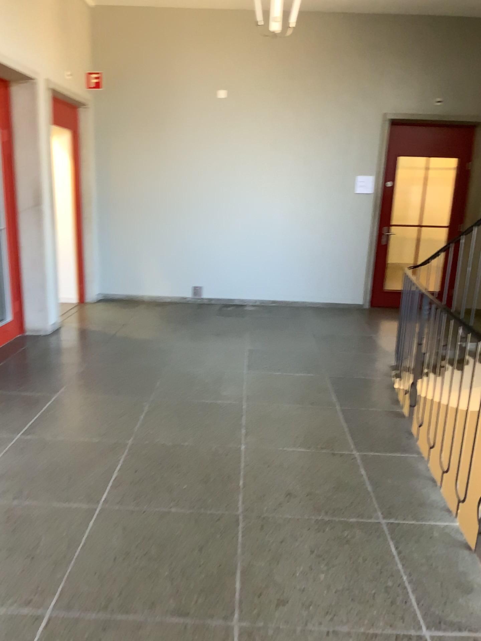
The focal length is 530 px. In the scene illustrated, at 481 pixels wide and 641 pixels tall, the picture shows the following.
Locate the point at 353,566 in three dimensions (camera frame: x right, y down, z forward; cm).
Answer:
(47, 105, 222)

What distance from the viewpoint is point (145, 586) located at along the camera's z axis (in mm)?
2070

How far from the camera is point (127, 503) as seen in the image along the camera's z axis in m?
2.59

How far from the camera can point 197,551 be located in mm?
2281

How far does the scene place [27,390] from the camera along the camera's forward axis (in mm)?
3859

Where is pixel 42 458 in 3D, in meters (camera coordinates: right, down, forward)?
(-1.09, 0.80, 2.96)

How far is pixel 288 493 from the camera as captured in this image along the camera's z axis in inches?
108

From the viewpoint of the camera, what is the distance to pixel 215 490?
2.73 meters

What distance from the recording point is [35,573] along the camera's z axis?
2.11 m

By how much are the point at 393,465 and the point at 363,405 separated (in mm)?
845

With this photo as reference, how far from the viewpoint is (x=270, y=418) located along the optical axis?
3598 mm

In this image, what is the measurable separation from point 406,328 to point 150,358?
2.22 metres

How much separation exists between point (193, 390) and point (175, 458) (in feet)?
3.32

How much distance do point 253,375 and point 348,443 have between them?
125 centimetres

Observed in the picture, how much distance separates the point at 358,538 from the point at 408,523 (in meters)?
0.29

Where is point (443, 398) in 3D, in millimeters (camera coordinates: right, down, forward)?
(1203, 500, 3145)

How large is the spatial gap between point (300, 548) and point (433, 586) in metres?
0.55

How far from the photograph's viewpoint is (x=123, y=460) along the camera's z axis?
2.97 m
